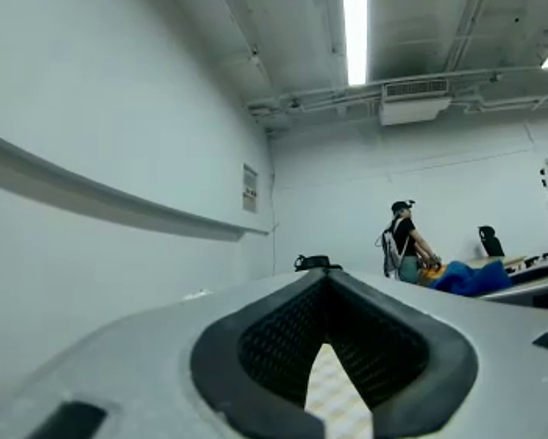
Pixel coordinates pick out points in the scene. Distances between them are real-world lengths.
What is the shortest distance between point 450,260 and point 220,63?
3625 mm

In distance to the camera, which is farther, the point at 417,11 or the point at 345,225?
the point at 345,225

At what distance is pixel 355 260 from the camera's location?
3028mm

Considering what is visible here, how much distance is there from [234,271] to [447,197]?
2856 millimetres

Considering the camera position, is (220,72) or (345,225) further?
(345,225)

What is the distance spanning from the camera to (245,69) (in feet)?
7.21

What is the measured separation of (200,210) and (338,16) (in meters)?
2.17

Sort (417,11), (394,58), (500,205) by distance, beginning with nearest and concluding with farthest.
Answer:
(417,11)
(394,58)
(500,205)

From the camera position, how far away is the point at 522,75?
6.313ft

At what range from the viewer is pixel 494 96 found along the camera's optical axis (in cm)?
221.5

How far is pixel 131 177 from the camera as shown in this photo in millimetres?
1325

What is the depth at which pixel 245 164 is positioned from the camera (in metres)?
2.74

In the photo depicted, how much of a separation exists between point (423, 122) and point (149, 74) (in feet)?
11.34

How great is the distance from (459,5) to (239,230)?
138.96 inches

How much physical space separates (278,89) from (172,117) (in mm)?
1589

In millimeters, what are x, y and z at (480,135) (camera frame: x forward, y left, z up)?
(2491, -3060, 1101)

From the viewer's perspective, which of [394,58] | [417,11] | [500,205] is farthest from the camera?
[500,205]

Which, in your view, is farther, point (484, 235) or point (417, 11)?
point (484, 235)

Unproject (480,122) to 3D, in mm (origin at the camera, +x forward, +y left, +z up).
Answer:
(2484, -3123, 1317)

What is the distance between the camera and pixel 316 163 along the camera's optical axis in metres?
3.26

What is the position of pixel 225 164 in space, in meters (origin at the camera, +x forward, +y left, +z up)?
(2.330, 0.495, 0.530)

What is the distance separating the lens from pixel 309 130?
3.31 m

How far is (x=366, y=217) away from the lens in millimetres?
3012
